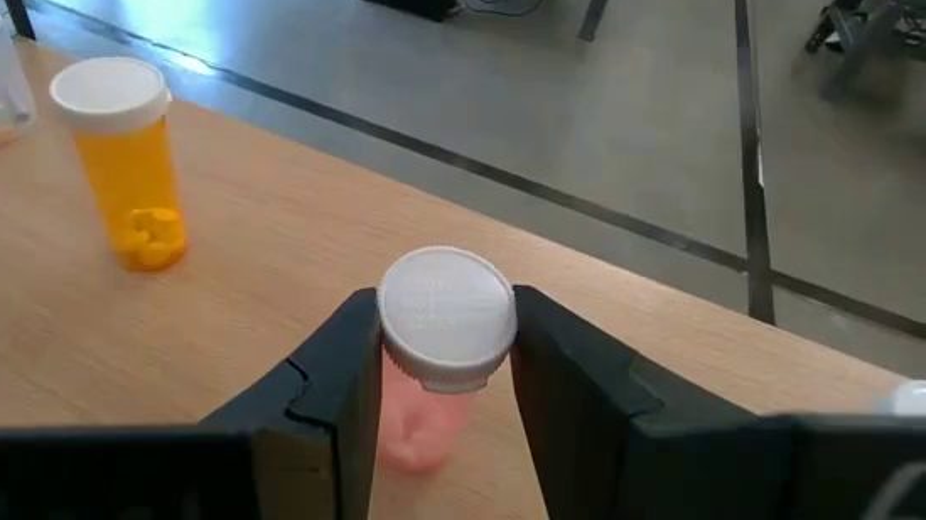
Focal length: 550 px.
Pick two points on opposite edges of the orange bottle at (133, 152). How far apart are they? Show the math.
Actual size ≈ 6.3 cm
Opposite edges: (95, 58), (178, 259)
Size in the image = √((178 − 95)² + (259 − 58)²) = 217 px
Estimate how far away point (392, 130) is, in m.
1.934
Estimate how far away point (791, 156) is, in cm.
215.8
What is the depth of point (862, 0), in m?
2.803
